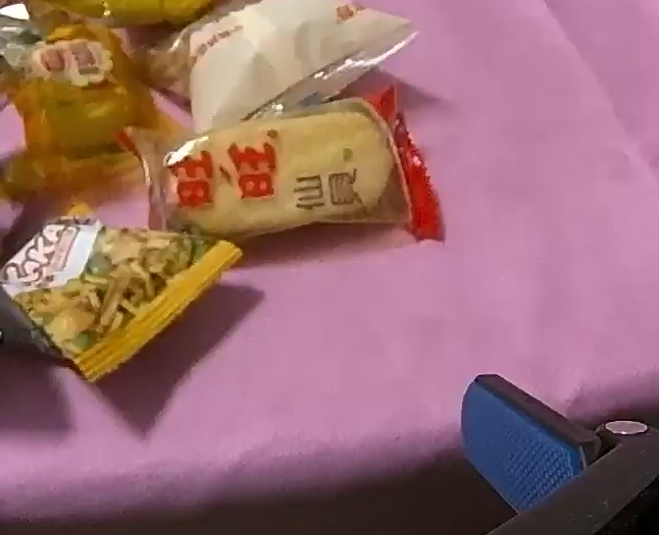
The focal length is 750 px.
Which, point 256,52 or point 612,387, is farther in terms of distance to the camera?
point 256,52

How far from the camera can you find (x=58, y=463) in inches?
8.81

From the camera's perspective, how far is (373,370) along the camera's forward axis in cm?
23.7

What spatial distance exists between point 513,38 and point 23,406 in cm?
26.3

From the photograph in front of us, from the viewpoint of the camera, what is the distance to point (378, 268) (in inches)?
10.34

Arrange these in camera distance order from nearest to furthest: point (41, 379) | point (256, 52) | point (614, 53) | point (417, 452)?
point (417, 452)
point (41, 379)
point (256, 52)
point (614, 53)

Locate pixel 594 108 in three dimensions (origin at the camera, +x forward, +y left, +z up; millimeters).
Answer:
(303, -113, 64)

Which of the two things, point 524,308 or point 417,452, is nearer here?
point 417,452

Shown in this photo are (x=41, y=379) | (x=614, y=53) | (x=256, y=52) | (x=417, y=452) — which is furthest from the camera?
(x=614, y=53)

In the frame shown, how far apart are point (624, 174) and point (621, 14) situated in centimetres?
11.5

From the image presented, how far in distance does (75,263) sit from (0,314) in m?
0.031

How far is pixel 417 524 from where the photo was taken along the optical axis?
0.762ft

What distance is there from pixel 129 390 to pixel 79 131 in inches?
4.66

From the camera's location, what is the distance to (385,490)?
0.225 m

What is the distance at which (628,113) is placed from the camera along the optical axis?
299 millimetres

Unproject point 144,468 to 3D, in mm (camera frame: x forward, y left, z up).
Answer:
(222, 55, -62)

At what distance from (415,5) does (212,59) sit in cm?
12.8

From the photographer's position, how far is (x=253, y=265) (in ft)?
0.882

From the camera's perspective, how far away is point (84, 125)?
0.975 feet

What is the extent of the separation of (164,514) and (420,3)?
0.884 feet

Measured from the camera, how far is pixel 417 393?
9.04 inches

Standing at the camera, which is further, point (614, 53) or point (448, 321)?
point (614, 53)

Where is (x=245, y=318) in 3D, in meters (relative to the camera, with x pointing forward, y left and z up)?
(0.254, 0.028, -0.017)
